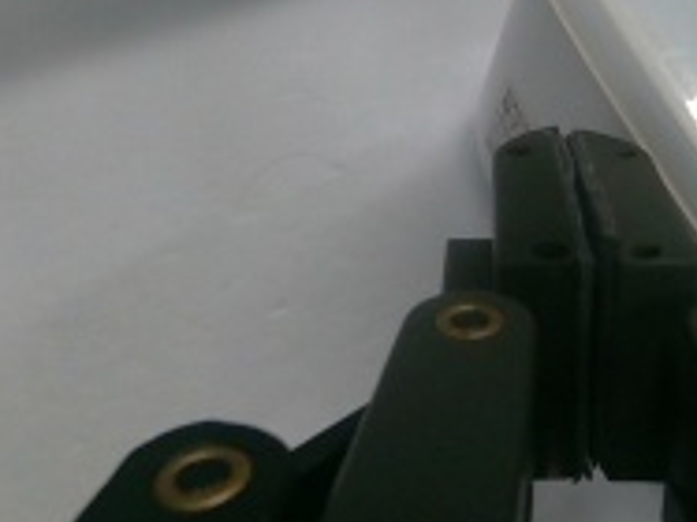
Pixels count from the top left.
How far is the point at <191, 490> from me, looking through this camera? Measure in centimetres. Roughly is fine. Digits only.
7
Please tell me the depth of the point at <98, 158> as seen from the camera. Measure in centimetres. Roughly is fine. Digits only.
15
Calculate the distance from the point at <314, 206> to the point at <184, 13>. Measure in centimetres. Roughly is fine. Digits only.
5
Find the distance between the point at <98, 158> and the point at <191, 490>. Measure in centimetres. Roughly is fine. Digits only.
10
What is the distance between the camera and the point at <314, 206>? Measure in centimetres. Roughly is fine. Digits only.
15
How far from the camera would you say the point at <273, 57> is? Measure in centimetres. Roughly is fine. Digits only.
16
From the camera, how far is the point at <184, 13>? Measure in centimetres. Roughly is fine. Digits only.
16
